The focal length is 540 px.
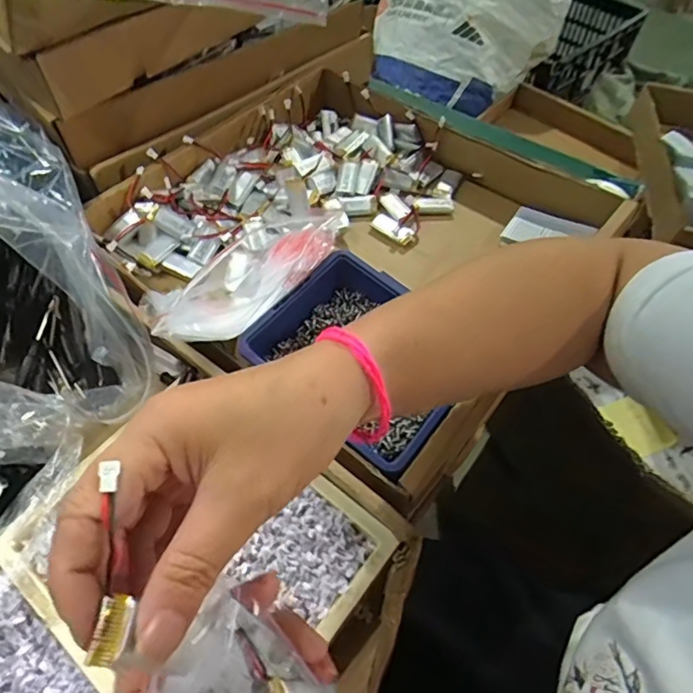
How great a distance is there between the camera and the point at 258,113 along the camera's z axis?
551mm

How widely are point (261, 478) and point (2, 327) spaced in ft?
1.151

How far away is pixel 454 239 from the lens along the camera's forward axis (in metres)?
0.527

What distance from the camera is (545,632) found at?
0.445 meters

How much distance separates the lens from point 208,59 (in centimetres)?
53.1

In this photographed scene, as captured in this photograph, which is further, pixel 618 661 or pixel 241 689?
pixel 618 661

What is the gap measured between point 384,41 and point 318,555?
1.219 meters

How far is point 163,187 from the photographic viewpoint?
1.599ft

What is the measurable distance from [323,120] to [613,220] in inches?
12.77

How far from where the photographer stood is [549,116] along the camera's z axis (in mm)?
1271

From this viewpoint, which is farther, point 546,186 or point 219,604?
point 546,186

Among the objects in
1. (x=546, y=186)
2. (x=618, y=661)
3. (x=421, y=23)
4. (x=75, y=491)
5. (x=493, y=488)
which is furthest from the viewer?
(x=421, y=23)

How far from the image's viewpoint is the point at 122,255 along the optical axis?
1.549ft

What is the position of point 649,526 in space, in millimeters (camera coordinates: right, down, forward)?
(310, 184, 574)

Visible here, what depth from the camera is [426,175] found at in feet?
1.828

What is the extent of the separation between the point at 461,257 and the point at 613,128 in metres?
0.947

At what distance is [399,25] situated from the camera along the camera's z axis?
120.4cm

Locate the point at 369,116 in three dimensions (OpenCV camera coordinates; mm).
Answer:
(25, -256, 589)

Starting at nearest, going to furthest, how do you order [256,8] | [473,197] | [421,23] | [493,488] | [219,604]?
[219,604] → [256,8] → [473,197] → [493,488] → [421,23]

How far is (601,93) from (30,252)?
1599 mm

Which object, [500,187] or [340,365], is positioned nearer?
[340,365]

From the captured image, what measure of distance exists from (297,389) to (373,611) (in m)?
0.208

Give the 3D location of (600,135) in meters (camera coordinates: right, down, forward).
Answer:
(0.592, -0.492, 1.258)
